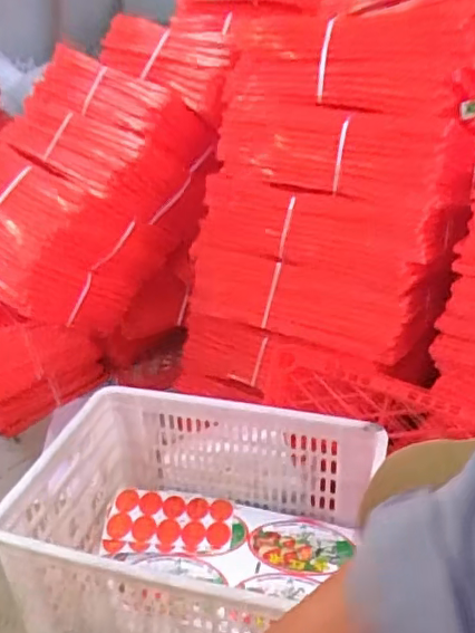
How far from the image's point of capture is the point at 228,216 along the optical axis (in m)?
1.196

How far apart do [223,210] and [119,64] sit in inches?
22.88

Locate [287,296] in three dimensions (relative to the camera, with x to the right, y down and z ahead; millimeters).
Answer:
(90, -36, 1156)

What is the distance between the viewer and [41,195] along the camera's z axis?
1.249 meters

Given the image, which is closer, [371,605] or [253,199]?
[371,605]

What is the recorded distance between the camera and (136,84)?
131.1 cm

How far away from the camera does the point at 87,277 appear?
1312mm

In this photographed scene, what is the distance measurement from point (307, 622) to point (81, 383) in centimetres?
121.9

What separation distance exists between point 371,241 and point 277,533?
50.1 centimetres

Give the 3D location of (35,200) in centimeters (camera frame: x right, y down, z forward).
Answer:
(-39.5, -22.6, 125.4)

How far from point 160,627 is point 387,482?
41.3 cm

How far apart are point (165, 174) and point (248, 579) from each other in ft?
2.642

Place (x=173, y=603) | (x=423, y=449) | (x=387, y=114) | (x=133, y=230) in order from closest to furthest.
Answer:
(x=423, y=449) → (x=173, y=603) → (x=387, y=114) → (x=133, y=230)

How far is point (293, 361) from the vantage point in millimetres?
1126

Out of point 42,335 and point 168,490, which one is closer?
point 168,490

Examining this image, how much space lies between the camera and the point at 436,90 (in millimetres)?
983

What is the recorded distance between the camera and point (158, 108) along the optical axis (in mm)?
1313

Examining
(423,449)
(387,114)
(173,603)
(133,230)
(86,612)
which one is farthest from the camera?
(133,230)

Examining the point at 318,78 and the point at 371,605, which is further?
the point at 318,78

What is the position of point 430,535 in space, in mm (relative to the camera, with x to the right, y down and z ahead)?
(117, 132, 380)

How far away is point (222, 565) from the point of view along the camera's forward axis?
935 mm

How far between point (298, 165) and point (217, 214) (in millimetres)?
173

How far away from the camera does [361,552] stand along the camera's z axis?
15.66 inches
